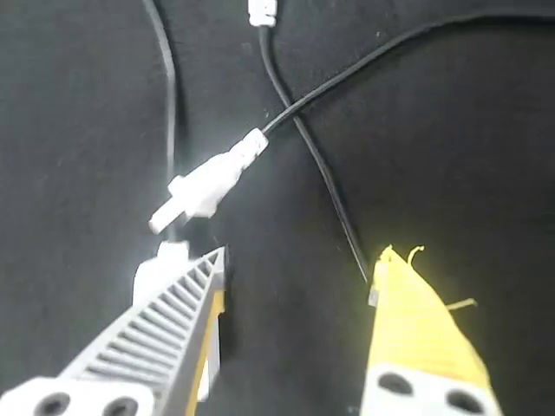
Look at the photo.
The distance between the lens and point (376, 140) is 13.6 cm.
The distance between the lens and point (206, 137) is 14.7 cm.
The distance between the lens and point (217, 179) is 13.5 cm.
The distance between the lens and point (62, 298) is 16.6 cm.
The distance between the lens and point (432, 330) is 8.9 cm.
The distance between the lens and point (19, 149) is 16.3 cm.
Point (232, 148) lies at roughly 14.1 cm from the camera.
